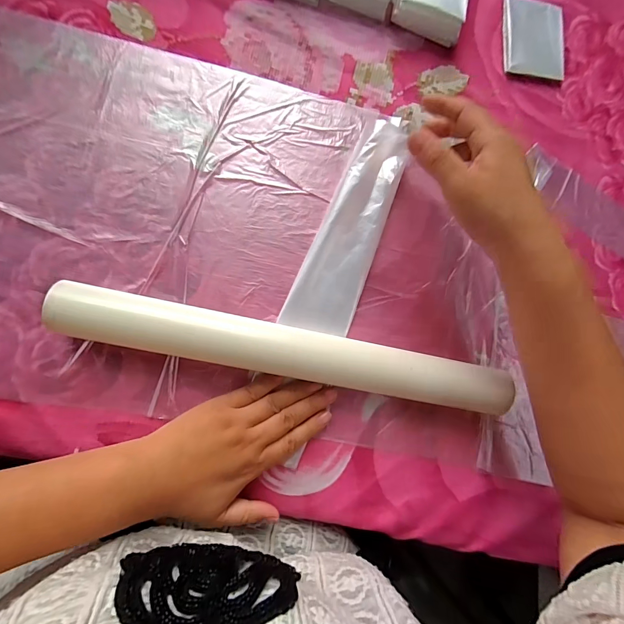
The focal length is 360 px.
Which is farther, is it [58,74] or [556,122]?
[556,122]

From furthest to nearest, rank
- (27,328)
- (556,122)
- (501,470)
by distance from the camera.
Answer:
(556,122) → (501,470) → (27,328)

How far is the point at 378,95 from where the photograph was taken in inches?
13.20

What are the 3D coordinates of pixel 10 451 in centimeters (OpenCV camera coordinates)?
(-23.2, 10.8, 28.3)

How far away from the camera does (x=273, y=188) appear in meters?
0.316

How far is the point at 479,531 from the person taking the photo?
1.033 ft

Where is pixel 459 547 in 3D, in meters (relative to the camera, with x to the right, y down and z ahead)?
(0.134, 0.213, 0.313)

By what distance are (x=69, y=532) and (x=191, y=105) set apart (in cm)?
32.7

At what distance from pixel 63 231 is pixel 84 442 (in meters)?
0.166

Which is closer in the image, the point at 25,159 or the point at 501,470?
the point at 25,159

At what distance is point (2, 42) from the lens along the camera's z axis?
0.295m

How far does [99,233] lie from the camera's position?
11.61 inches

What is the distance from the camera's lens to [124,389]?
287mm

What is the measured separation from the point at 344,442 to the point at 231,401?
0.104 meters

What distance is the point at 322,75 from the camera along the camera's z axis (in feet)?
1.077

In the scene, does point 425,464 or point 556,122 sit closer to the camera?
point 425,464

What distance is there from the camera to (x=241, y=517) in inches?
10.67

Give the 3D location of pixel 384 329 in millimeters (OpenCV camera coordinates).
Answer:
(66, 16, 318)

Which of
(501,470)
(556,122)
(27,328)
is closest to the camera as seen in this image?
(27,328)

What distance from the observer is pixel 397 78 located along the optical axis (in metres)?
0.338

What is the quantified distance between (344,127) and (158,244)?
0.195 m

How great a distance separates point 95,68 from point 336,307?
11.03 inches

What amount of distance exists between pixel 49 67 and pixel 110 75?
4.6 cm
